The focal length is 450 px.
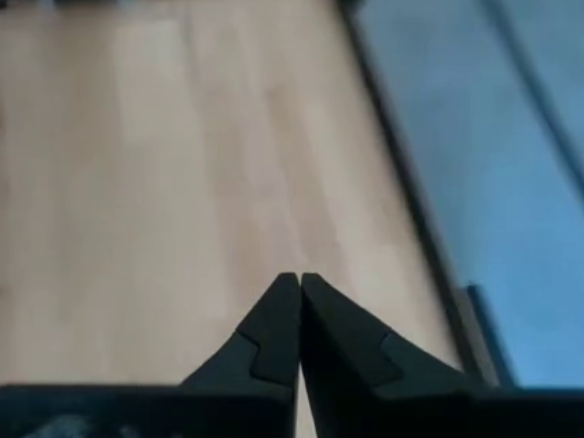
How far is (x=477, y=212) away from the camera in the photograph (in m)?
1.61

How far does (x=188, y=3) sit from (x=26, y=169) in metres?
0.33

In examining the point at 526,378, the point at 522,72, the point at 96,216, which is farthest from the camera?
the point at 522,72

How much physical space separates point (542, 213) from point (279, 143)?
142.1 centimetres

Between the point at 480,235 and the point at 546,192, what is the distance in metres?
0.35

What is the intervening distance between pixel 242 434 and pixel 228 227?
50.4 cm

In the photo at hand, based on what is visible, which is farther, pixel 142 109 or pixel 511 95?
pixel 511 95

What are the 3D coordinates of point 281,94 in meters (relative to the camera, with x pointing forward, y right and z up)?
(0.616, -0.017, 0.172)

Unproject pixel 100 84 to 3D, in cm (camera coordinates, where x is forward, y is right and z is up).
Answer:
(56.0, -25.0, 17.6)

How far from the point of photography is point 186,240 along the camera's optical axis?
515 millimetres

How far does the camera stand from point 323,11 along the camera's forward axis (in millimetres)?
686

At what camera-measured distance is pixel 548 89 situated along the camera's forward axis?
1930 mm

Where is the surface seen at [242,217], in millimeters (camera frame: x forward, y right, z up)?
(541, -61, 2)

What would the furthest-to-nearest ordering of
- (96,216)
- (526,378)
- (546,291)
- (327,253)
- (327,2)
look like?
(546,291) > (526,378) > (327,2) > (327,253) > (96,216)

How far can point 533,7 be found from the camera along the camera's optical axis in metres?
2.08

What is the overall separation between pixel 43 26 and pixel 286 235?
43.3cm

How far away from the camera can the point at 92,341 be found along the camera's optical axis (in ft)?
1.49

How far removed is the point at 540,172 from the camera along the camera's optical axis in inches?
68.87

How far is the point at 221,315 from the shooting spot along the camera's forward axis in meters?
0.49

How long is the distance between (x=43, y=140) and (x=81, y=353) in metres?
0.26

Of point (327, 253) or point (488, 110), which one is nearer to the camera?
point (327, 253)

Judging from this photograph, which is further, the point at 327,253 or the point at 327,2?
the point at 327,2

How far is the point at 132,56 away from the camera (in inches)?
23.03
